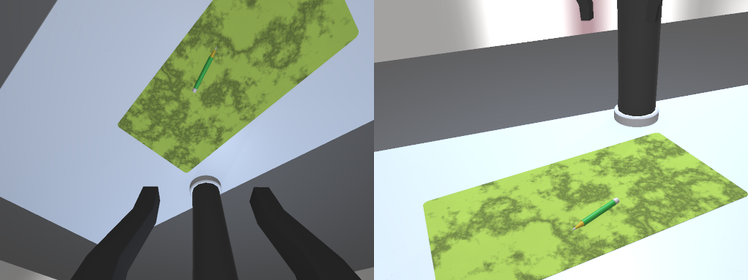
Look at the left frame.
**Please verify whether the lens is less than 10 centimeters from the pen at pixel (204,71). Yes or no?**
No.

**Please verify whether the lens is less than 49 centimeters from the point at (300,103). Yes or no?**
Yes.

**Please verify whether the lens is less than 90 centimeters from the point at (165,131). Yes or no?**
Yes.

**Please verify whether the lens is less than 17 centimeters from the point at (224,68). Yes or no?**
No.

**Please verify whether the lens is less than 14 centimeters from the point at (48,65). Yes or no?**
No.

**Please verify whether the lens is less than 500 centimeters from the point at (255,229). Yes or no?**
Yes.

